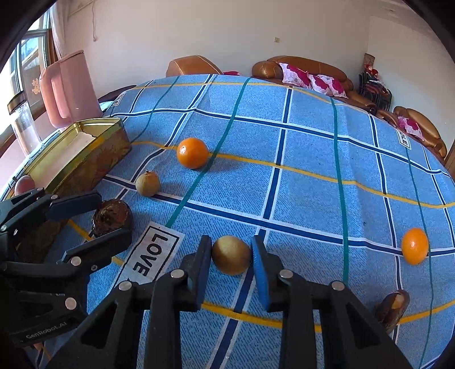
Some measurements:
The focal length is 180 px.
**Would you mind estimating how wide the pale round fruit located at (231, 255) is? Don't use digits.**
Twenty-seven millimetres.

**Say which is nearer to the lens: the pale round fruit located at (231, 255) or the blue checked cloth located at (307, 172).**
The pale round fruit.

